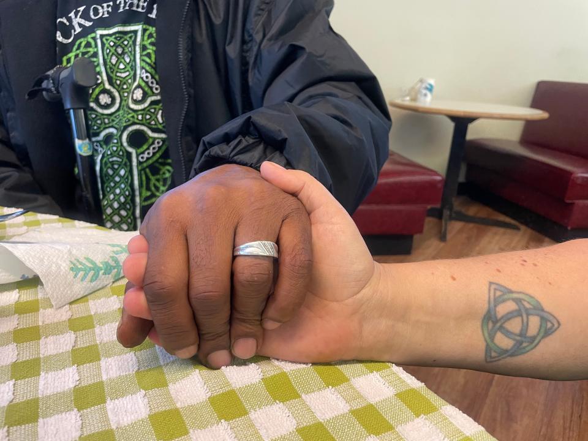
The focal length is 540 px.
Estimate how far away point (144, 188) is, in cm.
112.1
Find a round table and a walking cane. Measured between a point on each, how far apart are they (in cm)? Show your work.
Round table: pixel (459, 146), depth: about 242.8 cm
Walking cane: pixel (76, 113), depth: about 97.6 cm
Gap in the image plane: about 113.3 cm
Depth gap = 242.8 - 97.6 = 145.2 cm
Straight-line distance = sqrt(gap in the image plane^2 + depth gap^2) = sqrt(113.3^2 + 145.2^2) = 184.2 cm
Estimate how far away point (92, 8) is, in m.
1.07
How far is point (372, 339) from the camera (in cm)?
64.9
